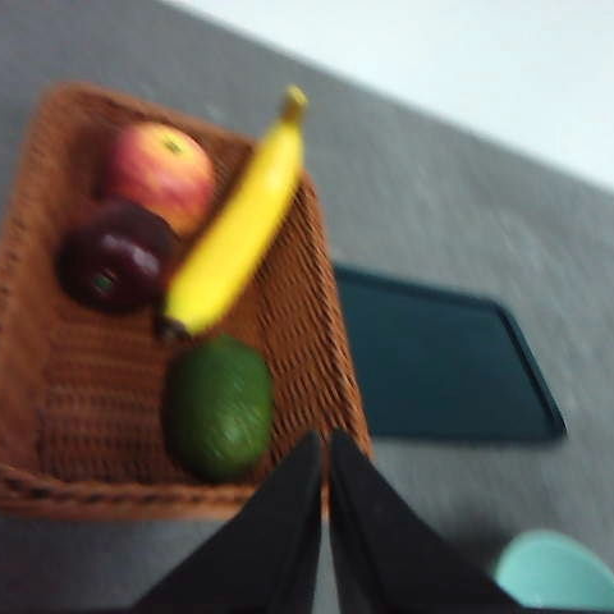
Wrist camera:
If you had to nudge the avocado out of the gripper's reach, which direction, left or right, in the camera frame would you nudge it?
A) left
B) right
A
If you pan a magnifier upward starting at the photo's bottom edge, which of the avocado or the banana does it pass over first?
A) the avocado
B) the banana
A
